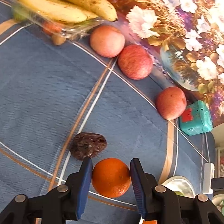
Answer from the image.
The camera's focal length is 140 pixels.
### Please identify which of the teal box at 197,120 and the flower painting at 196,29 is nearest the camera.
flower painting

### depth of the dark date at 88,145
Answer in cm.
17.7

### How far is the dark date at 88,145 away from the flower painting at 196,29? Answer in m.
0.334

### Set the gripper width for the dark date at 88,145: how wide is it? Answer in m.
0.036

